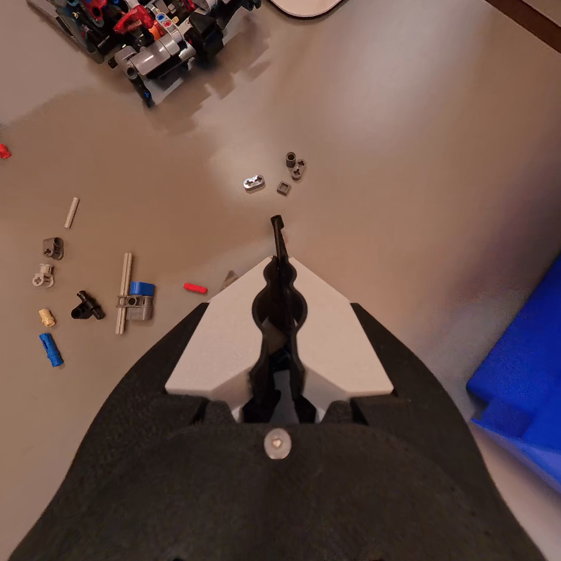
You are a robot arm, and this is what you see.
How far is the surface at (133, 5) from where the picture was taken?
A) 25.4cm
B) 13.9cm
B

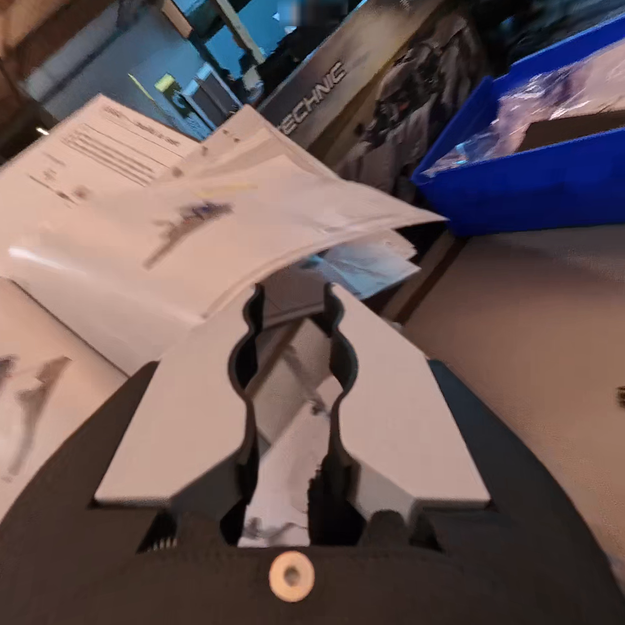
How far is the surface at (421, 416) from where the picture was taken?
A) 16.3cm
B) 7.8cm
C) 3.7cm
B

